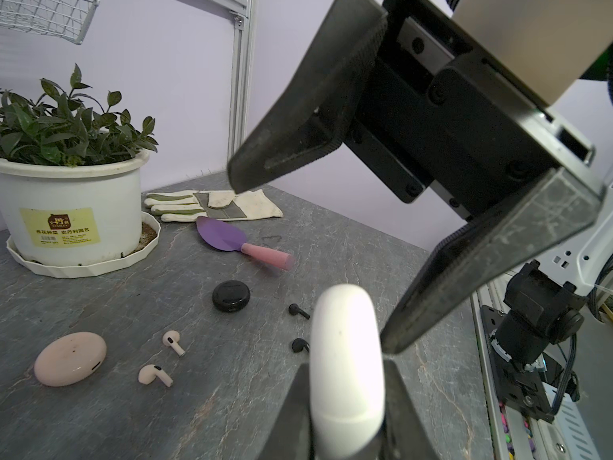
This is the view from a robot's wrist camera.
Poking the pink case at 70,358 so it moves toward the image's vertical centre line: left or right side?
left

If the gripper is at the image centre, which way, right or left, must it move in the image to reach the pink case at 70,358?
left

